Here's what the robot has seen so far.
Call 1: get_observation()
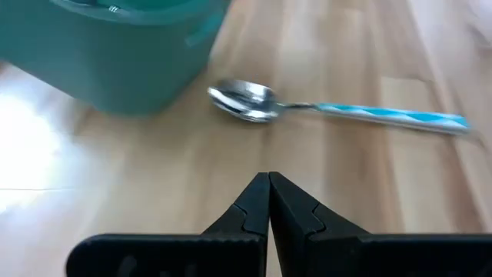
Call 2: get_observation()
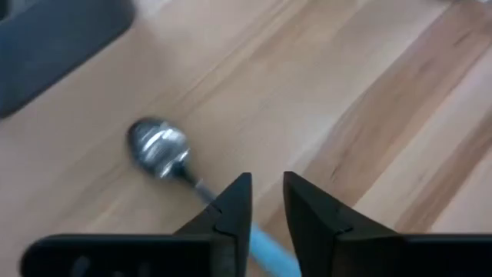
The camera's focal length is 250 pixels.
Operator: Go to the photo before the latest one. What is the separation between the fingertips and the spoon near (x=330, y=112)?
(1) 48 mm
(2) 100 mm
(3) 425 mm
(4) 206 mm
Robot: 2
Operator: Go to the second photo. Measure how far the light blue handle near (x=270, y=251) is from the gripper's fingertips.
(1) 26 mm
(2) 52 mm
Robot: 2
